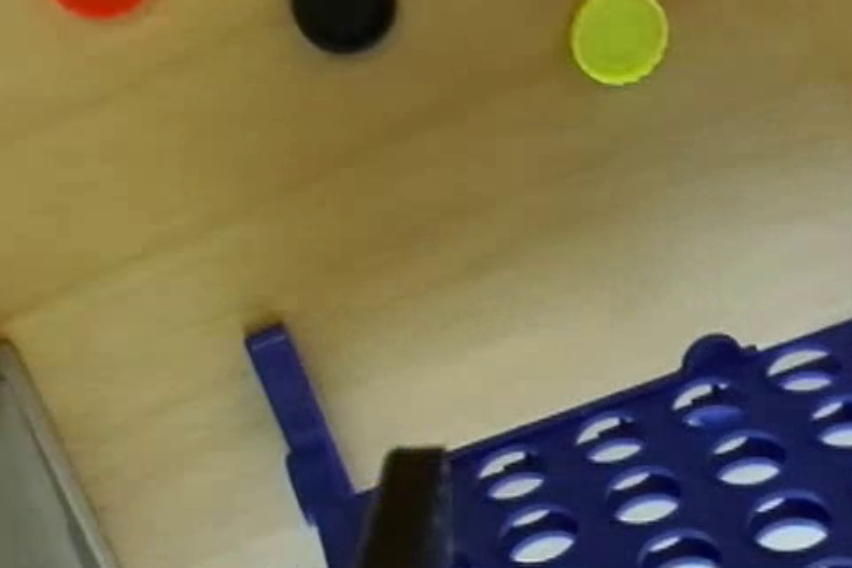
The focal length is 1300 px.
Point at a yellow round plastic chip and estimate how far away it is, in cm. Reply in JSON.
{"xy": [619, 34], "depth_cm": 42.4}
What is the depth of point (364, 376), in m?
0.471
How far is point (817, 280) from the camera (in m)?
0.506
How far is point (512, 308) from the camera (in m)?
0.474
